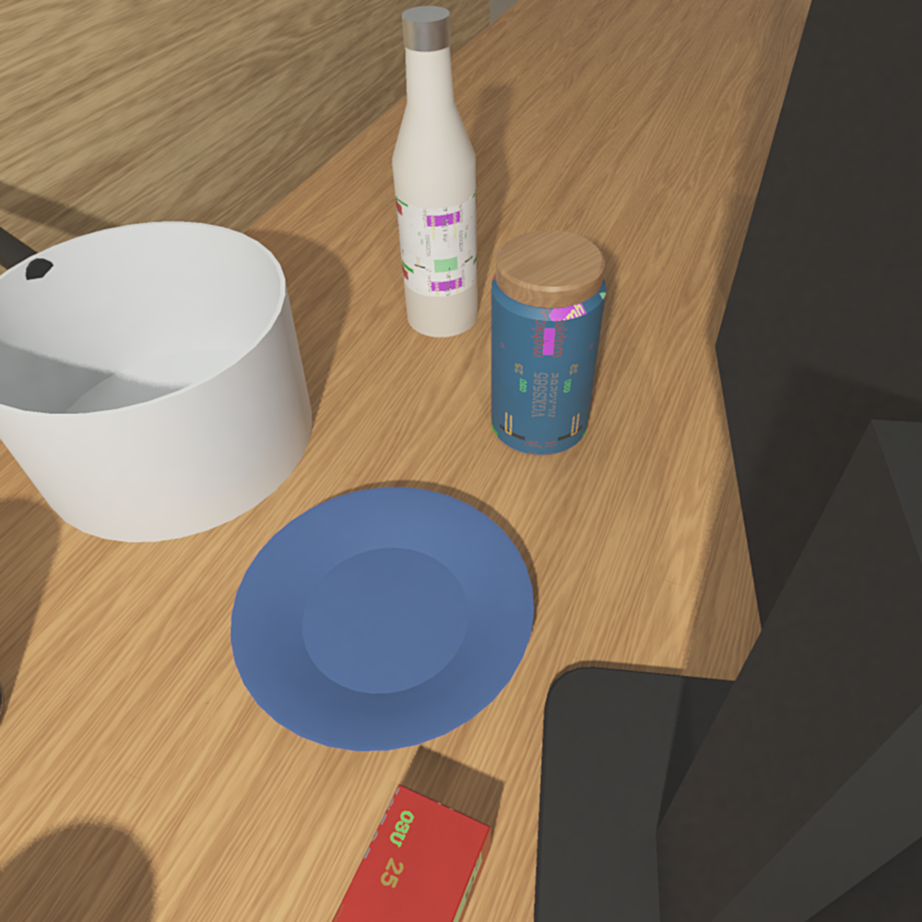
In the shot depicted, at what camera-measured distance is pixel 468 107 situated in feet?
3.036

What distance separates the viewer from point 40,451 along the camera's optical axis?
0.429 meters

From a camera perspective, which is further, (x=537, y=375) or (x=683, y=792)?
(x=537, y=375)

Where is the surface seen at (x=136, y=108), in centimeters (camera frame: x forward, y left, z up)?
(80.4, 34.6, 37.6)

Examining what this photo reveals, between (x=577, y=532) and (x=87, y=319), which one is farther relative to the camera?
(x=87, y=319)

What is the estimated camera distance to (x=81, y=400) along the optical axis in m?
0.576

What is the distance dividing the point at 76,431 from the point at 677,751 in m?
0.358

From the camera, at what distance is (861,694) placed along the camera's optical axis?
14.9 cm

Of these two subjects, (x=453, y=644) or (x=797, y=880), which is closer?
(x=797, y=880)

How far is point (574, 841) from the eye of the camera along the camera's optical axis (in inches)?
13.82

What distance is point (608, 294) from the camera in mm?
656

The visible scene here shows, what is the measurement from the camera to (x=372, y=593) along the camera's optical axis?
45.3 cm

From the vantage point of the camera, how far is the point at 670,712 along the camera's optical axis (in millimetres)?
392

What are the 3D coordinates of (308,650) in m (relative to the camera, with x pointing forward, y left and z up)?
(0.428, 0.087, -0.108)

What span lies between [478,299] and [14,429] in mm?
376

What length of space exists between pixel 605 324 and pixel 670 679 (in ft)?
1.057

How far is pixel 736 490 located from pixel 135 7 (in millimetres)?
752
